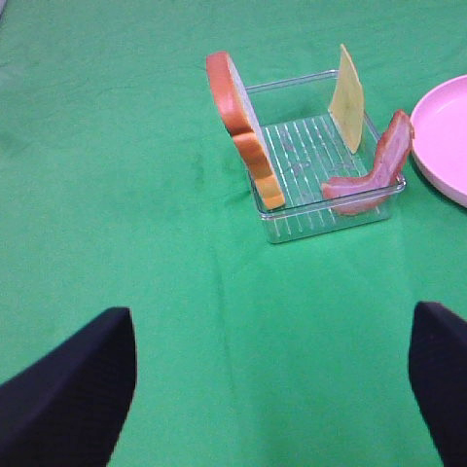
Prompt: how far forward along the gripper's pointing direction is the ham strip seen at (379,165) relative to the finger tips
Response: around 33.3 cm

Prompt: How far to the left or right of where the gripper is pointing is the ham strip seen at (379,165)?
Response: 10.8 cm right

